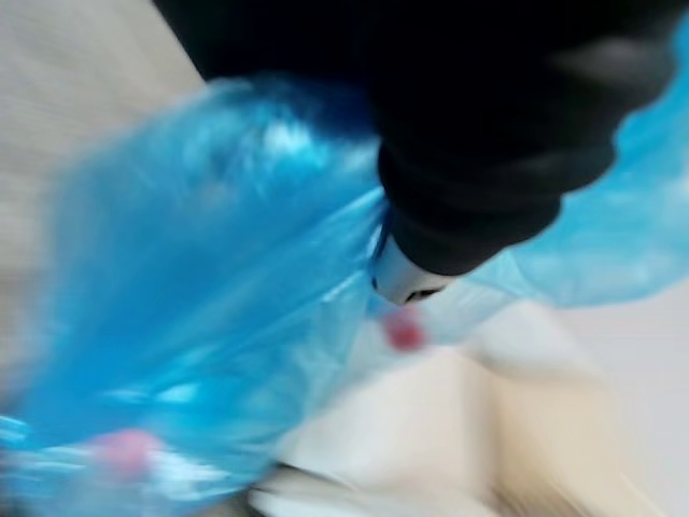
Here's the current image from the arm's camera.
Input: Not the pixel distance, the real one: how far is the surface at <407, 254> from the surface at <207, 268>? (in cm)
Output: 7.3 cm or so.
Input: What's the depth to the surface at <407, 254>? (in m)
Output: The camera is 0.080 m from the surface at <407, 254>.
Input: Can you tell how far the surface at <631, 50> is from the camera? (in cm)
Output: The camera is 3.8 cm from the surface at <631, 50>.
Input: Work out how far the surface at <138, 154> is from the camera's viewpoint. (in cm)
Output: The depth is 8.1 cm.
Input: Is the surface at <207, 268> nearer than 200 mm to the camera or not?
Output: Yes.
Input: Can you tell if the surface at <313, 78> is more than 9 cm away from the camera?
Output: No.
